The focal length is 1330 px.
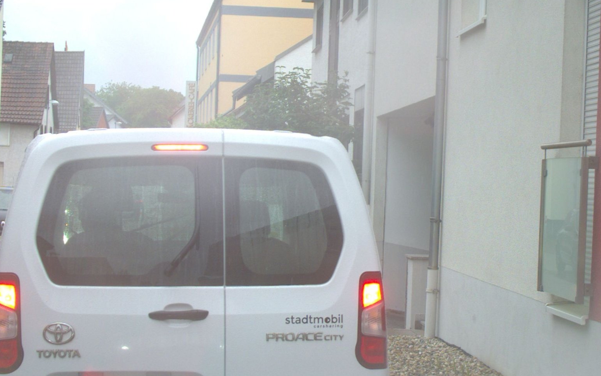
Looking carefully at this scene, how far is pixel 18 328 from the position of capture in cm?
548

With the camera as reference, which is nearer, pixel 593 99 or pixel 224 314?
pixel 224 314

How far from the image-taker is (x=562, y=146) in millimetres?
9615

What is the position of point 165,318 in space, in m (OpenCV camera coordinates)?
(-0.55, 0.53, 5.46)

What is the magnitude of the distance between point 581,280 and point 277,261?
4.13 meters

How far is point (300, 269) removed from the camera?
18.1 ft

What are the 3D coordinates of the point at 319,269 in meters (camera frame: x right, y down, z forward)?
(0.08, 0.34, 5.56)

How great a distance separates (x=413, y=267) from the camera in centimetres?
1956

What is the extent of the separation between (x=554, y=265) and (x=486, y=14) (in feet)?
14.5

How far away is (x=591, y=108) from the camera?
9.39 m

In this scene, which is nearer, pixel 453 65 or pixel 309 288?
pixel 309 288

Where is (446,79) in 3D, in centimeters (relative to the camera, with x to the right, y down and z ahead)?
(160, -118, 1461)

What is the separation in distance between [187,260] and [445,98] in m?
9.53

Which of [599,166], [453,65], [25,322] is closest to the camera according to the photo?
[25,322]

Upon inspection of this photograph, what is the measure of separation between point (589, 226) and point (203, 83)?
216ft

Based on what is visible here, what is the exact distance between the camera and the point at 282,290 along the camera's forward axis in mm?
5494

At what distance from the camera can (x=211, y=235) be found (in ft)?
18.2

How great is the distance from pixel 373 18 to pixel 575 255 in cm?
1339

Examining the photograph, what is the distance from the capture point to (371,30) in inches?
859

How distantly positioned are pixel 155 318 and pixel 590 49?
4982mm

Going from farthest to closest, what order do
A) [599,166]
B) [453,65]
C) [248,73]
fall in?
[248,73]
[453,65]
[599,166]

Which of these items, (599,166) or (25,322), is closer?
(25,322)

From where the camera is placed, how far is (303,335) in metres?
5.53
